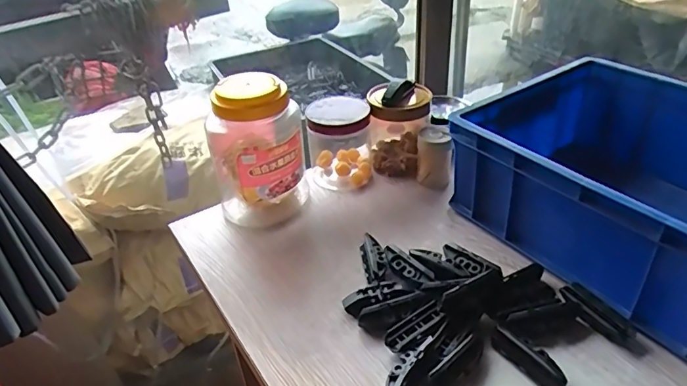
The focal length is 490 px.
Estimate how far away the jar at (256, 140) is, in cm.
60.0
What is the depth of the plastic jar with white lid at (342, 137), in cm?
66.4
